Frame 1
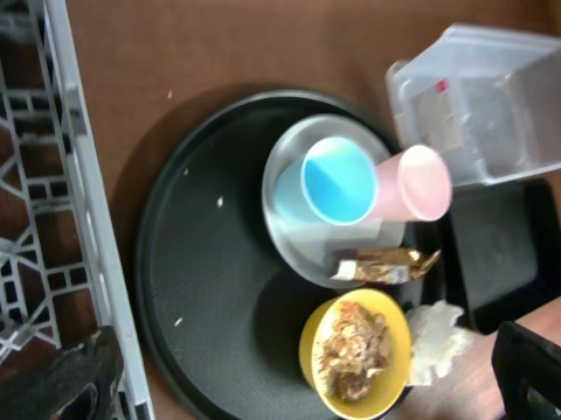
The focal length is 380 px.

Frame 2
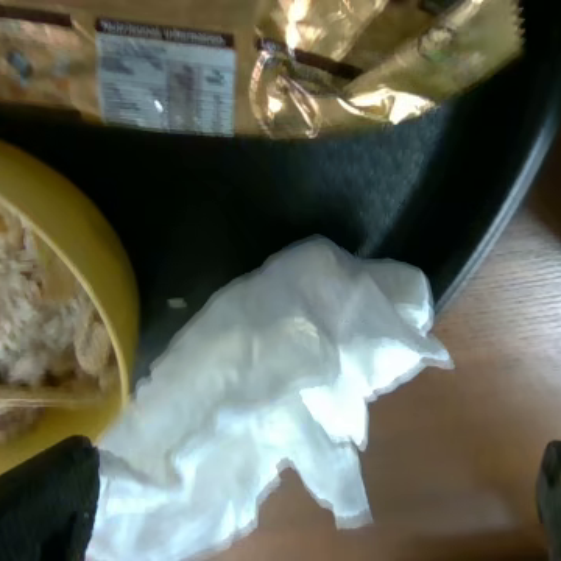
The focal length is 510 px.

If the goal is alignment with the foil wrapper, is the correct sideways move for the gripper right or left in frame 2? left
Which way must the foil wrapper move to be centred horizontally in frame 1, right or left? left
